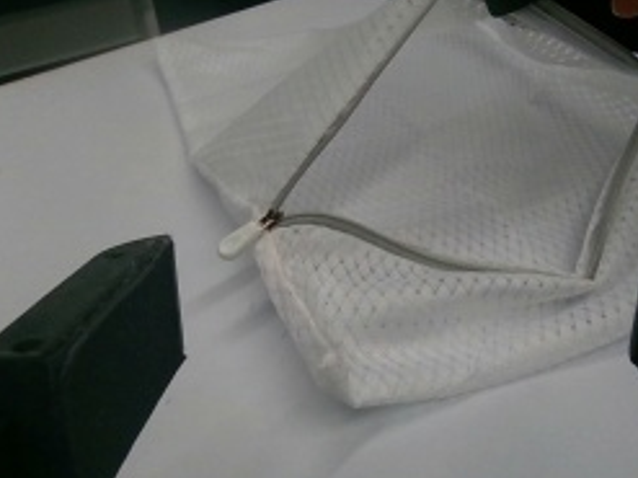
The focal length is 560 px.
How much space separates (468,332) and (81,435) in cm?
18.1

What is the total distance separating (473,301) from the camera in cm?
22.7

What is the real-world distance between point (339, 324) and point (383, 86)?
24.3 centimetres

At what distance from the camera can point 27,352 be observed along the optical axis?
0.211 ft

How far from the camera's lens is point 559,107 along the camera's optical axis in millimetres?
373

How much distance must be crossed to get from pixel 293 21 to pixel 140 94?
0.615ft

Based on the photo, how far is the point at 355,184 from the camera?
1.019 feet

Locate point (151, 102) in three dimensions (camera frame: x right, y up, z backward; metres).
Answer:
(-0.119, 0.098, -0.408)

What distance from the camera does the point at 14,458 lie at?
67 mm

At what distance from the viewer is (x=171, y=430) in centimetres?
20.1

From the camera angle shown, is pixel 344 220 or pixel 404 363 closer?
pixel 404 363

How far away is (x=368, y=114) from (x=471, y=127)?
69mm

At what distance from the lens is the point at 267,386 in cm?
21.3

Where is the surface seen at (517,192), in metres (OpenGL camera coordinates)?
(0.107, 0.025, -0.296)

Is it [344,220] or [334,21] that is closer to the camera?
[344,220]

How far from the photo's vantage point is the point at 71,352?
0.07m

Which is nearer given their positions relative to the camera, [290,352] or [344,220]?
[290,352]

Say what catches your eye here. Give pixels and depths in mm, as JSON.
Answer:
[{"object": "bag", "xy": [453, 151], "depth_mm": 334}]
